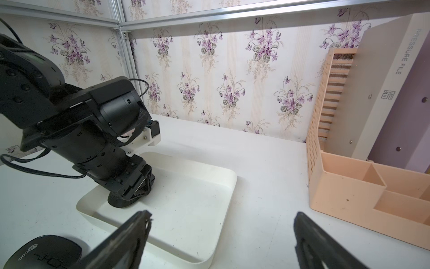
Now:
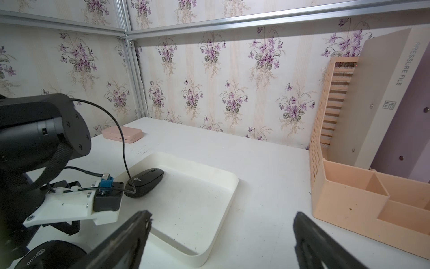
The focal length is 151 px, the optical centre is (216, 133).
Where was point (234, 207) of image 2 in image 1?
[232, 200]
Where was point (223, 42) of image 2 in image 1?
[220, 34]
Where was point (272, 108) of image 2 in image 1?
[269, 102]
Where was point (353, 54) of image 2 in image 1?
[352, 46]
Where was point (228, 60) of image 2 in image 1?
[225, 52]
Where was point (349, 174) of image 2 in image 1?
[347, 165]
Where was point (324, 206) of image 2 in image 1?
[321, 198]
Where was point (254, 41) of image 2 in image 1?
[252, 32]
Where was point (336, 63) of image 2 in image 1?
[335, 55]
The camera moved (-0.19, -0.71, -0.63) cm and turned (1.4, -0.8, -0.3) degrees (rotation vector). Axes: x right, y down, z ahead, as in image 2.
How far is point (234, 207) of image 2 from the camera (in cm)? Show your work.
Match in image 1: (232, 200)
Lens distortion: small, but non-square pixels can throw off triangulation
Estimated depth ≈ 32.7 cm
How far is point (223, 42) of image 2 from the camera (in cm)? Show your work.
Match in image 1: (220, 34)
Lens distortion: small, but non-square pixels can throw off triangulation
Estimated depth ≈ 57.2 cm
